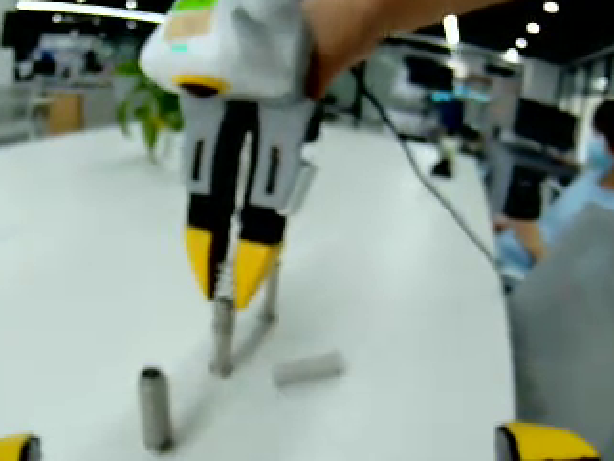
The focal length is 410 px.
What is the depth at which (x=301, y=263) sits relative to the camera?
1.491 feet

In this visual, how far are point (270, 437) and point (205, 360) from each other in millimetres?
82

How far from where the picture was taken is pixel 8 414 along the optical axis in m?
0.181

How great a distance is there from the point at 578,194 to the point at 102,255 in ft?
3.925

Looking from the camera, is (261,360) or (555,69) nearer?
(261,360)

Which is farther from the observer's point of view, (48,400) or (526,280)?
(526,280)

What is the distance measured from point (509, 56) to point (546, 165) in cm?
447.3

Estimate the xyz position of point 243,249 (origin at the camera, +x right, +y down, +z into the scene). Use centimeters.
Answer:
(-3.7, 1.1, 23.4)

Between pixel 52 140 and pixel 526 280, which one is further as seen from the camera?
pixel 52 140

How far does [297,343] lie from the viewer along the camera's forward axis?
0.313m

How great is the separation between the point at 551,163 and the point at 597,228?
2557mm

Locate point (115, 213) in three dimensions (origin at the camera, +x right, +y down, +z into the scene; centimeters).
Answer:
(-26.4, -2.6, 51.9)

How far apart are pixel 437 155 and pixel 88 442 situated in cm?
145.3

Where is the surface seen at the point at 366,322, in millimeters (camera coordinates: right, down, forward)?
(54, 82, 357)

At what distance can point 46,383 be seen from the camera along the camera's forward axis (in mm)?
217

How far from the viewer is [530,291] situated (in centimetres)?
40.4

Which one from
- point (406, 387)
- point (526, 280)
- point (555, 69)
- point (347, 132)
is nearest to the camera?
point (406, 387)

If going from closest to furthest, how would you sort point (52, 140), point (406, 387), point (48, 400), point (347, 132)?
point (48, 400) → point (406, 387) → point (52, 140) → point (347, 132)

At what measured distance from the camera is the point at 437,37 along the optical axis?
19.002 ft

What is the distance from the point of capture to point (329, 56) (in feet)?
0.733

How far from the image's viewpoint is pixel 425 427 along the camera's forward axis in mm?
242

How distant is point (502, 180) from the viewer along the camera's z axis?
2.581 m

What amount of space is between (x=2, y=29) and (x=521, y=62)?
22.888 ft
